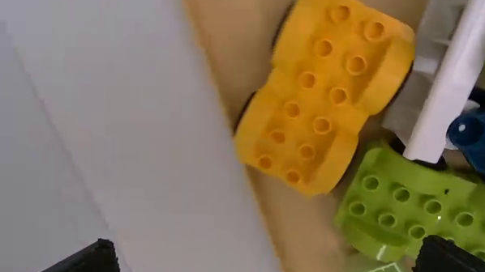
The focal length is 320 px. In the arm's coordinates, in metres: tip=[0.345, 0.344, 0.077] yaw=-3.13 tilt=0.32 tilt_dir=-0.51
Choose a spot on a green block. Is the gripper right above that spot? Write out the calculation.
Green block: at (429, 214)
Going straight down, the gripper lands at: (307, 168)
Offset right in the picture ≈ 0.060 m
Offset up in the picture ≈ -0.020 m
Picture right, in the arm's axes = (cos(yaw), sin(yaw)) = (cos(-3.13), sin(-3.13)) = (-1.000, -0.012)
Picture up, in the arm's axes = (-sin(yaw), cos(yaw)) = (0.012, -1.000)
Move = offset right * picture right + offset up * picture up = 0.060 * (-1.000, -0.012) + (-0.020) * (0.012, -1.000) = (-0.060, 0.019) m
New position = tip + move = (0.345, 0.344) + (-0.060, 0.019) = (0.285, 0.363) m
Length of the move = sqrt((-0.060)^2 + 0.019^2) = 0.063 m
Lined up (within 0.02 m)? 0.063 >= 0.02, so no
